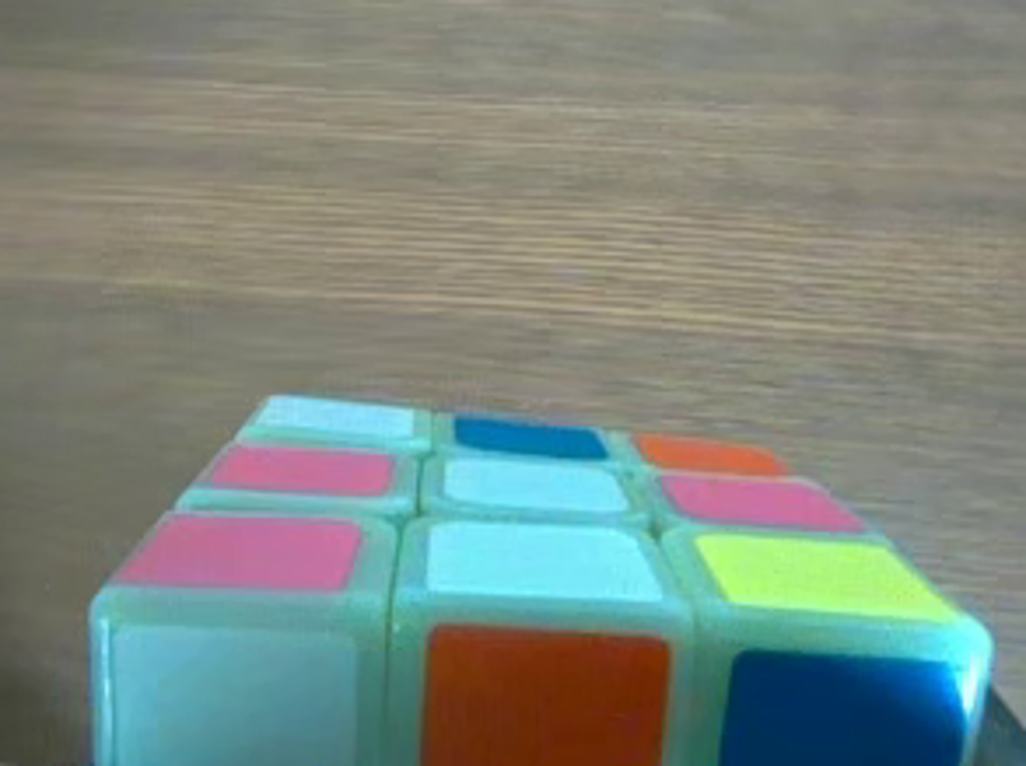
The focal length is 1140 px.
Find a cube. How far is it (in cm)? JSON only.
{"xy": [544, 624], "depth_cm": 7.4}
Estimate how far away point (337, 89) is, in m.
0.315
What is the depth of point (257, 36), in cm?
31.6
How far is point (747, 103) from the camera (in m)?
0.315
